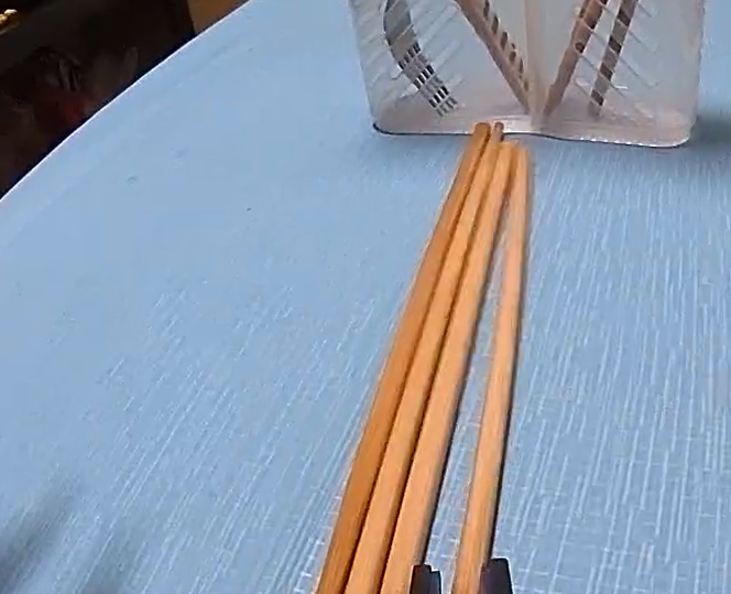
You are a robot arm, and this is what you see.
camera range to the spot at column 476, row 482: 14 cm.
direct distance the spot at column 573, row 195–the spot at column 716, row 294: 7 cm.
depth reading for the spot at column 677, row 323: 17 cm.
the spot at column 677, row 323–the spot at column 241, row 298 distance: 13 cm.
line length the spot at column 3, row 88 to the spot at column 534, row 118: 71 cm.
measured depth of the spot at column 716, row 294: 18 cm.
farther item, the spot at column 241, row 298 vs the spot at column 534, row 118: The spot at column 534, row 118.
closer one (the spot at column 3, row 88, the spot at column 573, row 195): The spot at column 573, row 195.
